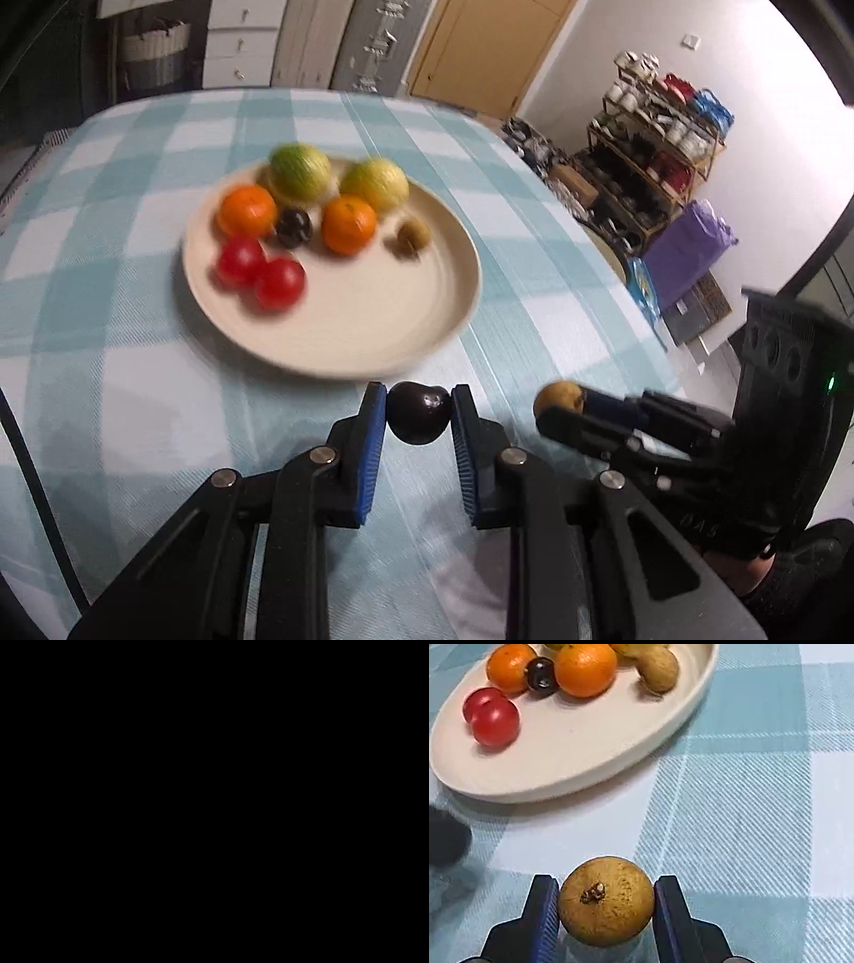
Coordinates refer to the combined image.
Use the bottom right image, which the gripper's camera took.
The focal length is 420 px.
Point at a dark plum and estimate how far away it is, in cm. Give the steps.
Location: (541, 674)
Edge pixels: (536, 657), (545, 697)
Size in the image = sqrt((545 - 536)^2 + (697 - 657)^2) = 41 px
Physical size ≈ 2.9 cm
Depth = focal length * physical size / size in the image = 420 * 2.9 / 41 = 29.7 cm
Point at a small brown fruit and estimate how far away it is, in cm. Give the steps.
Location: (658, 668)
Edge pixels: (648, 651), (670, 690)
Size in the image = sqrt((670 - 648)^2 + (690 - 651)^2) = 45 px
Physical size ≈ 2.6 cm
Depth = focal length * physical size / size in the image = 420 * 2.6 / 45 = 24.3 cm
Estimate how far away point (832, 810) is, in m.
0.16
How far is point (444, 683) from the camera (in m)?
0.41
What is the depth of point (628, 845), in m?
0.19
